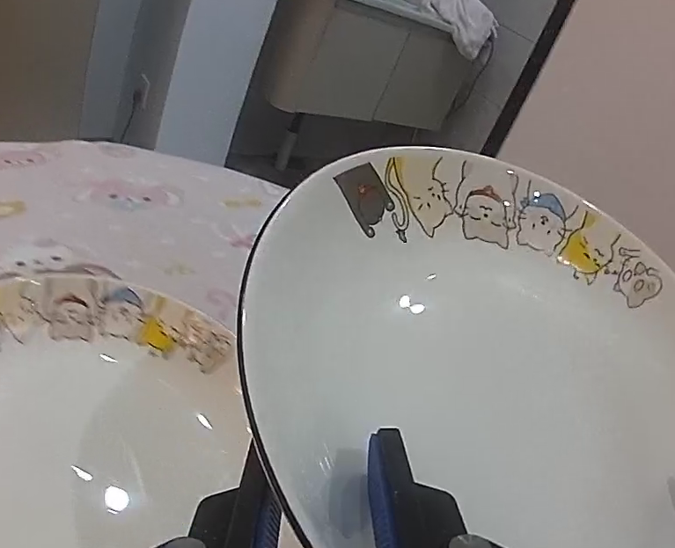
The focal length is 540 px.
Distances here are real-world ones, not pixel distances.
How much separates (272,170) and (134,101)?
0.685m

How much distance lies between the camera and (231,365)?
265 millimetres

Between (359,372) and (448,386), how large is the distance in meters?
0.032

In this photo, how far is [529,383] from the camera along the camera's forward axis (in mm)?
175

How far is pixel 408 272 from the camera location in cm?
18.7

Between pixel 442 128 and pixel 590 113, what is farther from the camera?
pixel 442 128

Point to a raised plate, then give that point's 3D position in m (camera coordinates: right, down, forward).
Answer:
(500, 390), at (0.054, 0.038, 0.170)

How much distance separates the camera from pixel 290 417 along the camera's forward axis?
117 mm

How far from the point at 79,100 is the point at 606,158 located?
114.9cm

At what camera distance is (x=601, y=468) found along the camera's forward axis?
0.158m

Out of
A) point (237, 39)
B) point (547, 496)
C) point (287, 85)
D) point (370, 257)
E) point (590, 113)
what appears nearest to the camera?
point (547, 496)

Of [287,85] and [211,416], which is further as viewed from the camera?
[287,85]

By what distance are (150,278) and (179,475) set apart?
0.154 meters

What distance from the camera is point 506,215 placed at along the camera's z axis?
0.686 feet

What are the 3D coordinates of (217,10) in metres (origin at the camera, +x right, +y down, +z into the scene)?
(-0.303, -0.688, 1.260)

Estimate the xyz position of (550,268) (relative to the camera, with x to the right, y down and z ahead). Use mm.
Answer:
(87, -3, 210)

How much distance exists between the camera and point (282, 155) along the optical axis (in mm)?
2120

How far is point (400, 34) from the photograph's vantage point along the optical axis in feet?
5.202
